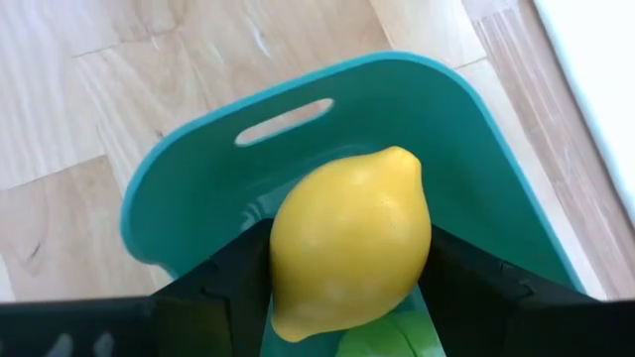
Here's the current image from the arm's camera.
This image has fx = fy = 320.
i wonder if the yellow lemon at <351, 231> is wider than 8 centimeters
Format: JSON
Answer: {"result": false}
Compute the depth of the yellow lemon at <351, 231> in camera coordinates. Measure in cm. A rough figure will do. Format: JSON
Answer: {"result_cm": 8}
